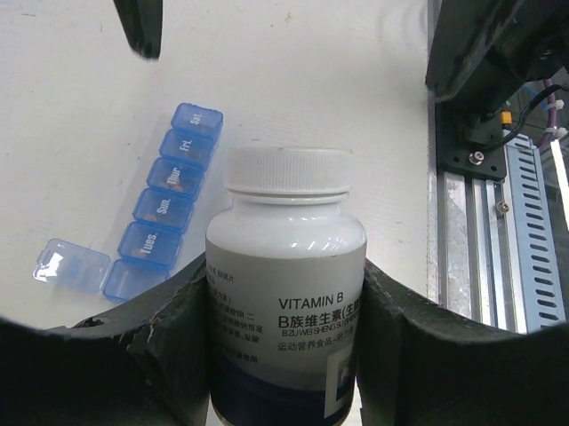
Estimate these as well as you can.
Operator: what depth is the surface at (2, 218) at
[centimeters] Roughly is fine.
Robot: 26 centimeters.
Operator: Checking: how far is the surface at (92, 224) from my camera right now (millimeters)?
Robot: 267 millimeters.
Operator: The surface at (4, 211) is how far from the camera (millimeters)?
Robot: 260 millimeters.
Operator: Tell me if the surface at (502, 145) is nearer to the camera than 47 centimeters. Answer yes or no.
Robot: Yes.
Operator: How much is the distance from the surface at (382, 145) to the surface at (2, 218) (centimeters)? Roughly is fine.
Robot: 33 centimeters.
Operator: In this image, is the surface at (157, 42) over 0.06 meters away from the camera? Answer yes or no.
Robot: Yes.
